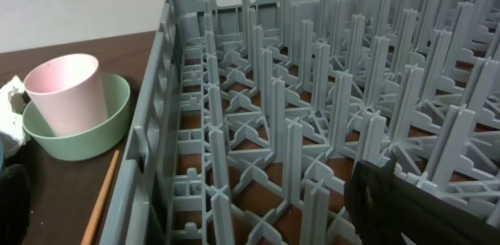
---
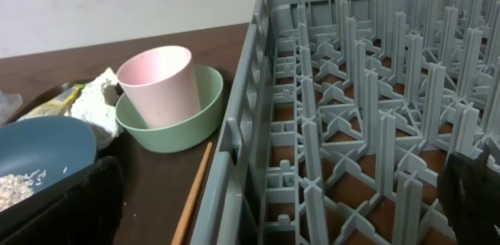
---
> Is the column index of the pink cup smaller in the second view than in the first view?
no
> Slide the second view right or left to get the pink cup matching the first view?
left
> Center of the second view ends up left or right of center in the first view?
left
